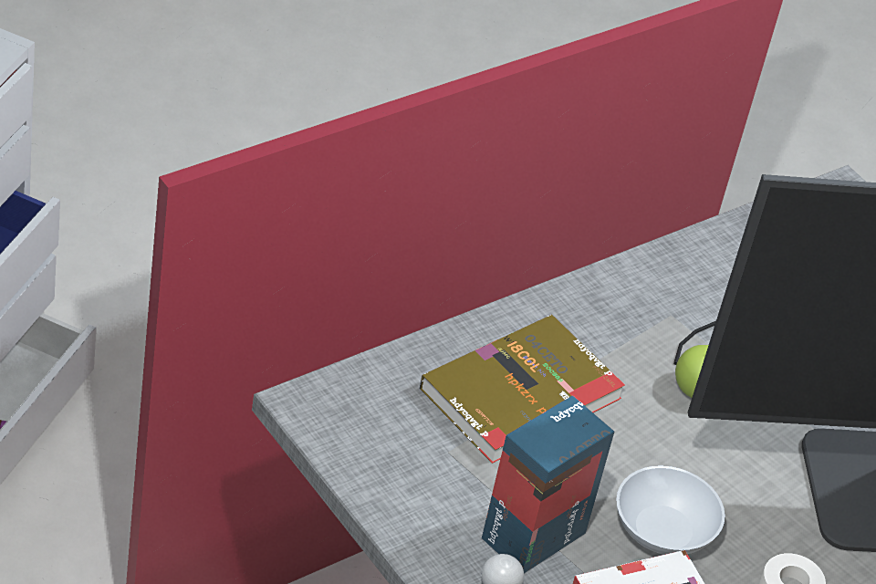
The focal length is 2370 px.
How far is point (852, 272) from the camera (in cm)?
233.9
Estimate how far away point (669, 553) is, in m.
2.444
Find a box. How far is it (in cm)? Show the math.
Position in the image: (547, 483)
Endpoints: (522, 567), (571, 396)
Span in pixels = sqrt((571 - 522)^2 + (567 - 396)^2) = 178 px
Real span: about 18.3 cm
Distance from the camera = focal length * real span / span in pixels = 2370 * 18.3 / 178 = 243.7 cm
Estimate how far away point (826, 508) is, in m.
2.542
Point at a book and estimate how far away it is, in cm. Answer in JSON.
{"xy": [518, 382], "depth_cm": 259.5}
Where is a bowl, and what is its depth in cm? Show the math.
Position in the image: (670, 509)
Endpoints: (618, 510), (724, 510)
Span in pixels = 724 - 618 = 106 px
Real span: about 11.1 cm
Distance from the camera = focal length * real span / span in pixels = 2370 * 11.1 / 106 = 248.2 cm
